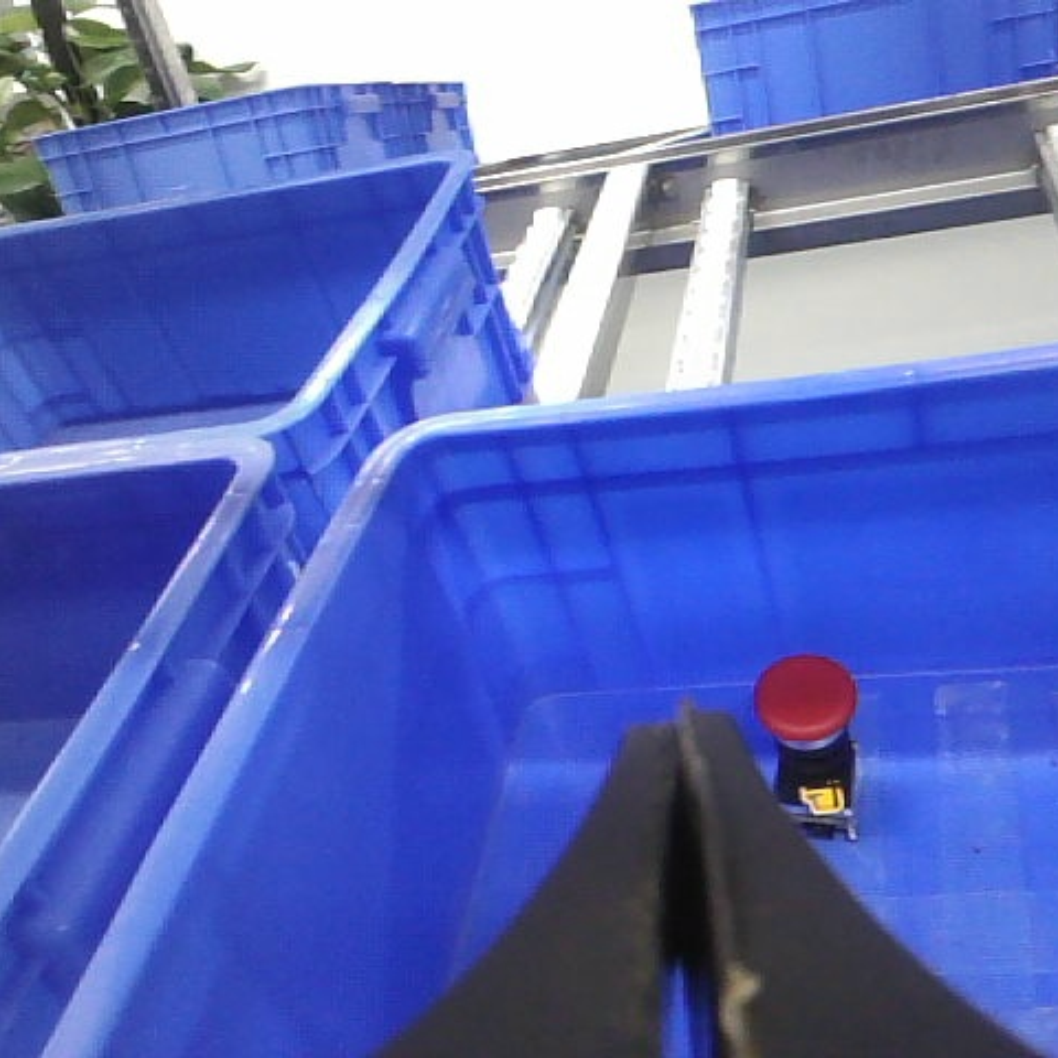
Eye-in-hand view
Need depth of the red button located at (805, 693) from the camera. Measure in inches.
approximately 15.9 in
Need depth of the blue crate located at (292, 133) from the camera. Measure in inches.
approximately 57.9 in
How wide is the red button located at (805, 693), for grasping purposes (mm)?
approximately 37 mm
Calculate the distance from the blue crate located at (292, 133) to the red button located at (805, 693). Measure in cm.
approximately 132.8 cm
